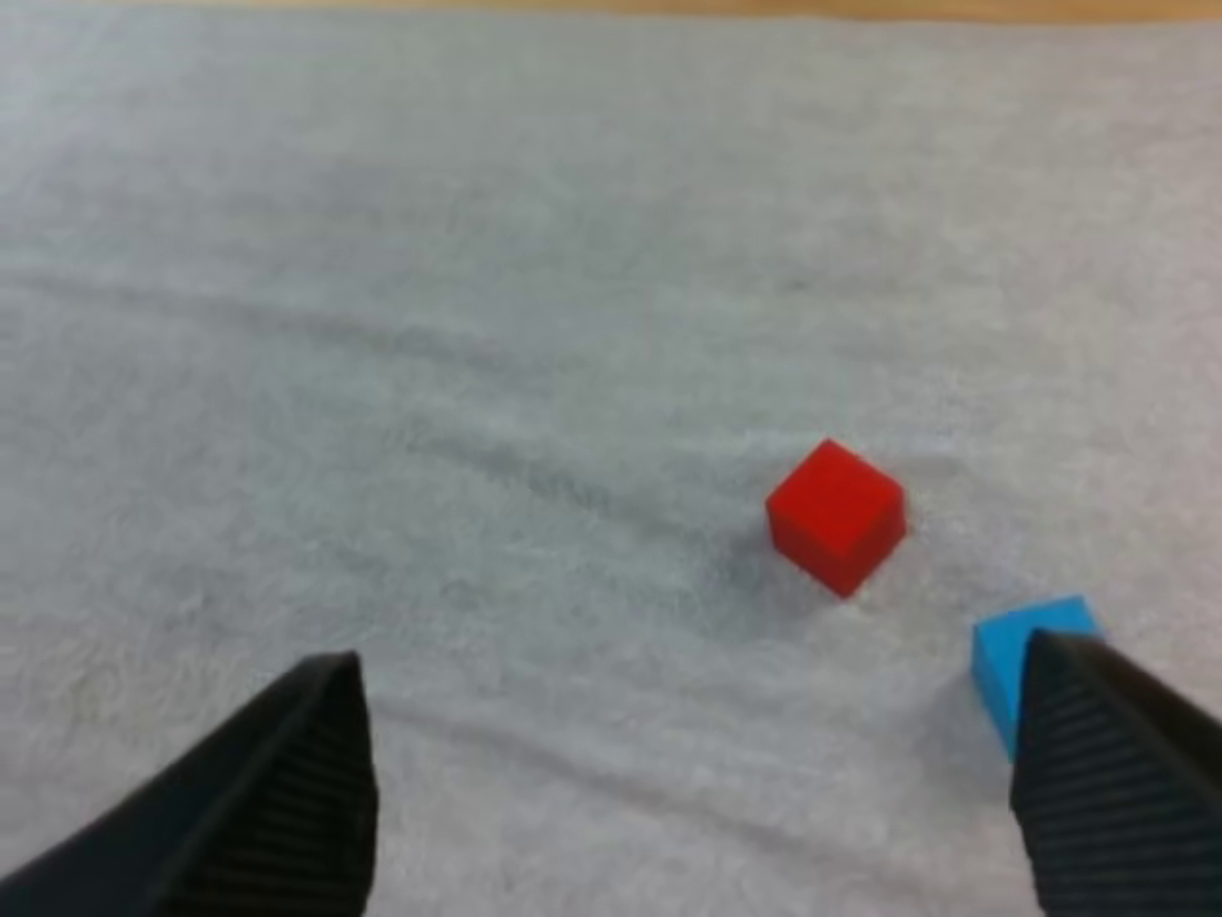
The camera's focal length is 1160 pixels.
the red cube @ <837, 524> broader than 4.2 inches
True or false?
false
How far would I have to move to get from the blue cube @ <999, 639> to the red cube @ <837, 524> in a straight line in inches?
2.9 inches
